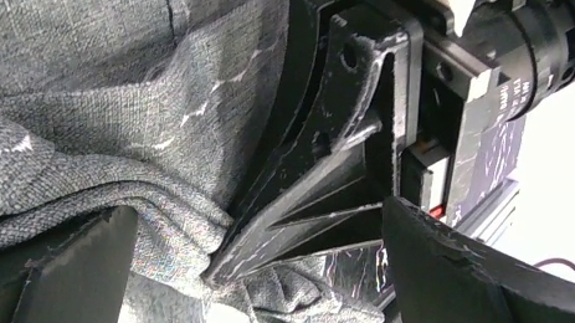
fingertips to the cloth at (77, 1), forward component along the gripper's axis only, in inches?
approx. 1.6 inches
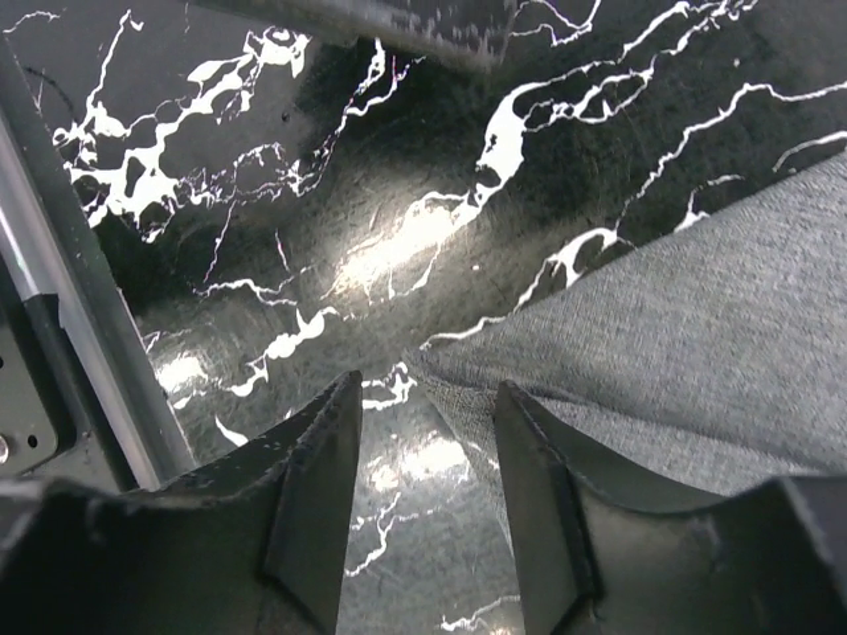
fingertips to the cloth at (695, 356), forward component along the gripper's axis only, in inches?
approx. 0.5 inches
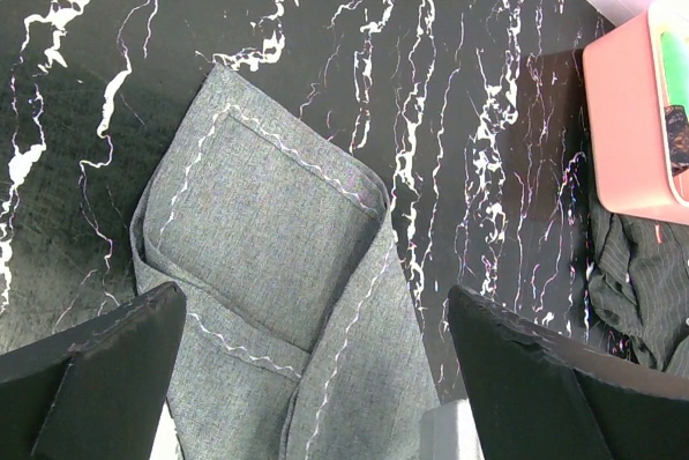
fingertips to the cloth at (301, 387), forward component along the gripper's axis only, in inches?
approx. 2.3 inches
